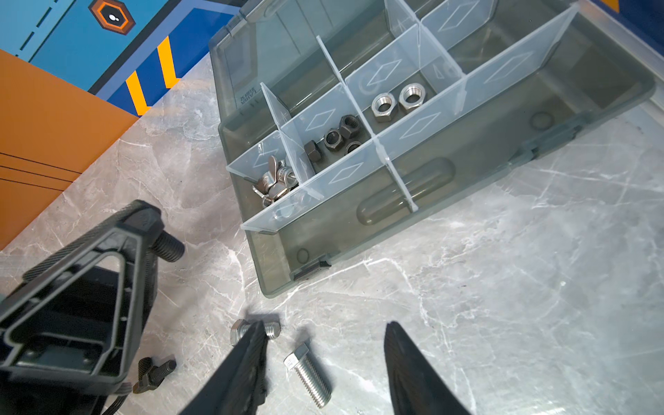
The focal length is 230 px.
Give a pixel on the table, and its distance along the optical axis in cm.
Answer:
(504, 287), 18.0 cm

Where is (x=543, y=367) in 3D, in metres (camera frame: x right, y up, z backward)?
(0.154, -0.109, -0.163)

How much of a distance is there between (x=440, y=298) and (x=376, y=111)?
0.569 ft

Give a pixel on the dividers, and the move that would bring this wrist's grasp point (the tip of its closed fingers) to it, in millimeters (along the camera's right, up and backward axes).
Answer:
[320, 120], offset (-3, 128, -143)

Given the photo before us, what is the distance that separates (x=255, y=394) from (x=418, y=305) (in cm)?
16.0

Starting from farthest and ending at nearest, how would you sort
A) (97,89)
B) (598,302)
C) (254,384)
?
(97,89), (598,302), (254,384)

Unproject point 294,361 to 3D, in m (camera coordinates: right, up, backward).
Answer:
(-0.028, -0.138, -0.214)

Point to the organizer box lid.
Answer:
(248, 97)

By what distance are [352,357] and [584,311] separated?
0.576 ft

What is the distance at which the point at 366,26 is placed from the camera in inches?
9.77

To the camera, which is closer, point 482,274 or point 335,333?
point 482,274

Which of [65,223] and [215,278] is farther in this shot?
[65,223]

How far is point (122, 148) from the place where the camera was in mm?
459

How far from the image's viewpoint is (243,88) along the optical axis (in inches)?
12.93

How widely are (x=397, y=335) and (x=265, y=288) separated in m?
0.154

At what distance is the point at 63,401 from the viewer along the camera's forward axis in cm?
12.3

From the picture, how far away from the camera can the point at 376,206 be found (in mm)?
230

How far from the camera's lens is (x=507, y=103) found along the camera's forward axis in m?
0.201

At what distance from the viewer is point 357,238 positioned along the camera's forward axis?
0.760ft

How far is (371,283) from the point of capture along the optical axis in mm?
220
